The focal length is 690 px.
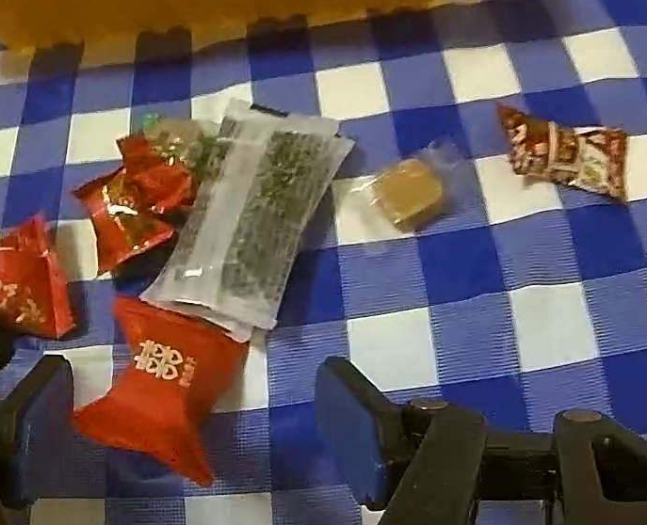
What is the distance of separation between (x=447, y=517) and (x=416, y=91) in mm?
230

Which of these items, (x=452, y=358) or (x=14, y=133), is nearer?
(x=452, y=358)

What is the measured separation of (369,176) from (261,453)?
109 millimetres

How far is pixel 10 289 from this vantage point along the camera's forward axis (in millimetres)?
233

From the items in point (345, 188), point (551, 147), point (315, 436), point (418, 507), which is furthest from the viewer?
point (345, 188)

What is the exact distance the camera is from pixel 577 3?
294mm

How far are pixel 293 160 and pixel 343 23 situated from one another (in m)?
0.09

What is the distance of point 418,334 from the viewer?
0.761 ft

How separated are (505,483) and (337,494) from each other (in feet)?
0.42

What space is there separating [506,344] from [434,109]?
0.10 meters

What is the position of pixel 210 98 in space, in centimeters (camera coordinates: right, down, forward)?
(-4.7, -7.0, 29.3)

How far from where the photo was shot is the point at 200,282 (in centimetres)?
22.8

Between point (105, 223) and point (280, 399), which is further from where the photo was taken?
point (105, 223)

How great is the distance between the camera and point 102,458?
22.2 cm

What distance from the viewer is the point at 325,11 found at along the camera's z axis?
0.994 ft

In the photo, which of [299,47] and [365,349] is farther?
[299,47]

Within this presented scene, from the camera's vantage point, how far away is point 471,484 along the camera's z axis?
0.08 metres

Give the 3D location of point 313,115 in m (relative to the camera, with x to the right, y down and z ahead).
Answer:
(-0.004, -0.059, 0.280)

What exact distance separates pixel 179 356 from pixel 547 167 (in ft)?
0.47

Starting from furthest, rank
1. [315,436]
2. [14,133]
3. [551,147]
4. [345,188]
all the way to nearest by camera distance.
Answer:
[14,133]
[345,188]
[551,147]
[315,436]

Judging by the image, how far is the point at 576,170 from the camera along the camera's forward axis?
24.4cm

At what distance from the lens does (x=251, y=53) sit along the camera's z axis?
0.30 meters

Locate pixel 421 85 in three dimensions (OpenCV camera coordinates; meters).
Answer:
(0.041, -0.071, 0.281)
